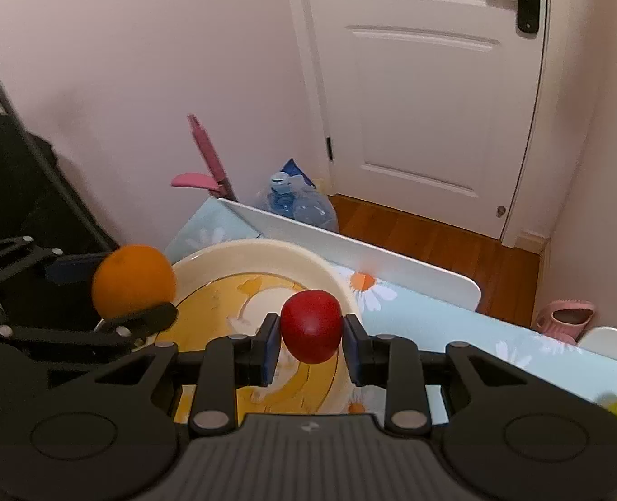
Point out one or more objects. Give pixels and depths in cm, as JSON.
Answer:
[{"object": "table", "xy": [463, 321], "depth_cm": 25.2}, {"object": "small red apple-like fruit", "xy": [311, 326], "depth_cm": 13.1}]

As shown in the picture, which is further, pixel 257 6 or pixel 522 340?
pixel 257 6

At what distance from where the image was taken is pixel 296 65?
1.092m

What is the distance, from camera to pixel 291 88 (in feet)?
3.666

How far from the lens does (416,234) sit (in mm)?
1319

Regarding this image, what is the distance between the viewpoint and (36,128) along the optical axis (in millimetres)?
455

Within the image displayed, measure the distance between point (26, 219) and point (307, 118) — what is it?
1.090 metres

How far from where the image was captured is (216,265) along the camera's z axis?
0.310 meters

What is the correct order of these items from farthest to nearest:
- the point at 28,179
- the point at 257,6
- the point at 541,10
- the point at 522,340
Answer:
the point at 257,6 → the point at 541,10 → the point at 28,179 → the point at 522,340

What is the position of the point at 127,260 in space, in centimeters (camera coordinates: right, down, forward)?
(-10.6, 0.6, 17.8)

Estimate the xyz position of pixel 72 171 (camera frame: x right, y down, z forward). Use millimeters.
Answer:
(-493, -161, 563)

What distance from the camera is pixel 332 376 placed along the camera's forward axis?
0.775ft

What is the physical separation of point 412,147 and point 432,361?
118.6 centimetres

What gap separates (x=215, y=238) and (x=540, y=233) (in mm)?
1235

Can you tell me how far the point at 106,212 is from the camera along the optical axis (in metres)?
0.672

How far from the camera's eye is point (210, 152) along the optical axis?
46.5cm

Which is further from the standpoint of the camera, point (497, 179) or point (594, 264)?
point (497, 179)

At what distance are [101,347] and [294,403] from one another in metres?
0.147
